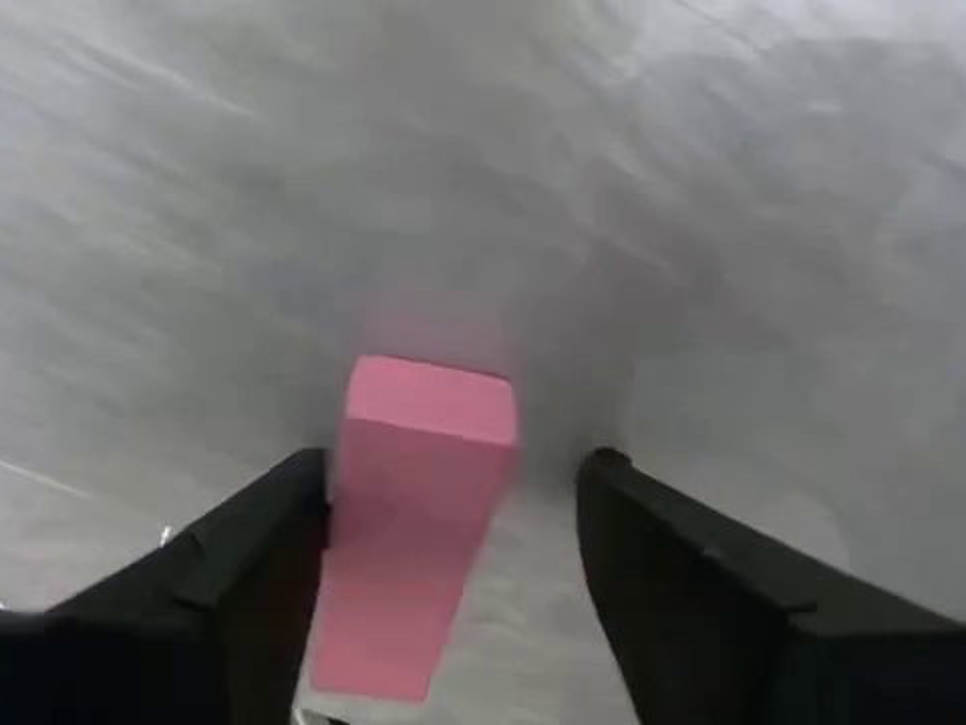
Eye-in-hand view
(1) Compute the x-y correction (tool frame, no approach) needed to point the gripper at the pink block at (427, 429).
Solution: Left 1 cm; up 2 cm.
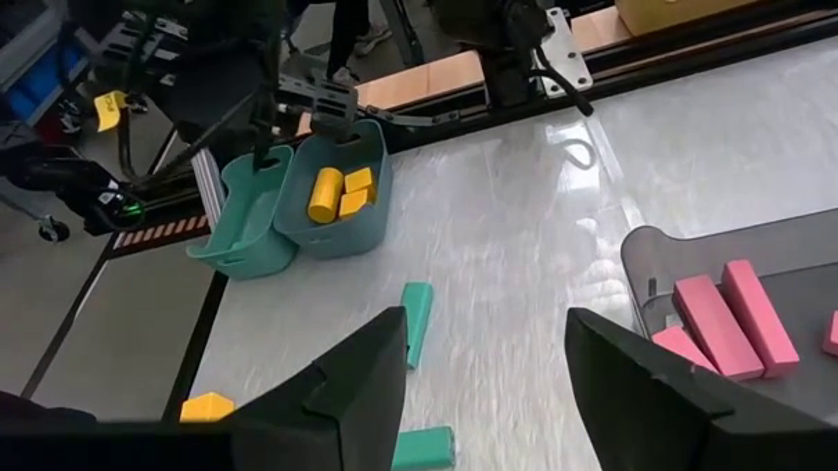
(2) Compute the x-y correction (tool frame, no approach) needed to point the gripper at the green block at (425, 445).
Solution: Left 2 cm; down 19 cm.
